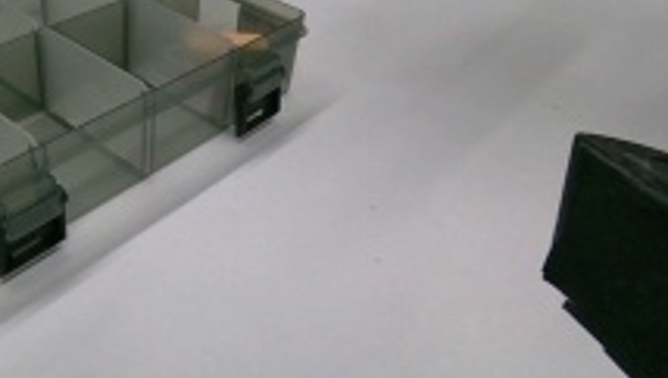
From the viewpoint of this photo, the box near 32,73 is 263 mm away.
In the depth comparison of the point at 132,120 and the point at 148,54, the closer one is the point at 132,120.
From the viewpoint of this photo, the point at 188,126 is 264 mm away.
The scene depth at the point at 82,32 is 271 mm.
